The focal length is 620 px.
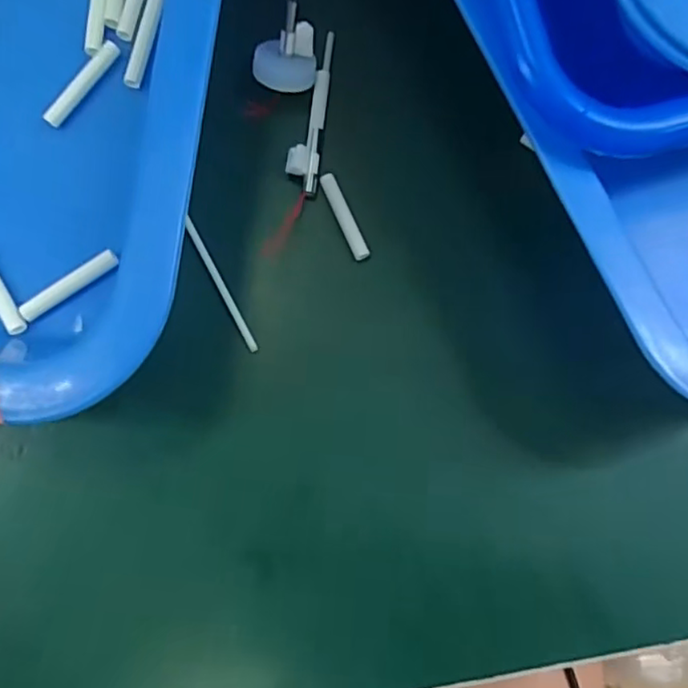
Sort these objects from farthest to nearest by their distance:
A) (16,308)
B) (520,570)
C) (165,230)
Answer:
(520,570), (16,308), (165,230)

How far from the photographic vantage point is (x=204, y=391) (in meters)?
0.206

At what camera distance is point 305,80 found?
212 mm

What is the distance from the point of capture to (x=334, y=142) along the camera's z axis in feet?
0.697

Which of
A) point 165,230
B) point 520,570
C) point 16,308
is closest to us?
point 165,230

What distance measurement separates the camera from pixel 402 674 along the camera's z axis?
0.620 feet

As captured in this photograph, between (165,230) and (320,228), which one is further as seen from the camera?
(320,228)

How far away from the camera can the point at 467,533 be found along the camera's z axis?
0.663 ft

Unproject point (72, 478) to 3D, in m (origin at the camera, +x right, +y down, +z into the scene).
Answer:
(-0.088, 0.043, 0.202)

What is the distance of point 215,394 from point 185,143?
84 millimetres

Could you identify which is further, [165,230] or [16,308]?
[16,308]

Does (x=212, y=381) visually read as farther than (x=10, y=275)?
Yes

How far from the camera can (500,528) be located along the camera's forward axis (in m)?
0.202

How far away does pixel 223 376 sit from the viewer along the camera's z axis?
0.676 feet

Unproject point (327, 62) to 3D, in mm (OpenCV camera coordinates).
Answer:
(-6, -98, 217)

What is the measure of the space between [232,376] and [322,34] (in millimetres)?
123

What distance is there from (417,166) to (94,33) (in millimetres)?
108

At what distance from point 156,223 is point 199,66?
0.041 m

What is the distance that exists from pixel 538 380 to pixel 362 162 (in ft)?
0.310

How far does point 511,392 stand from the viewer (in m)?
0.209

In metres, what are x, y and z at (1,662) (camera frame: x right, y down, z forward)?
(-0.106, 0.098, 0.192)

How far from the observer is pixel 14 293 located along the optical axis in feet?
0.585

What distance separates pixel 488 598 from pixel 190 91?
0.170m
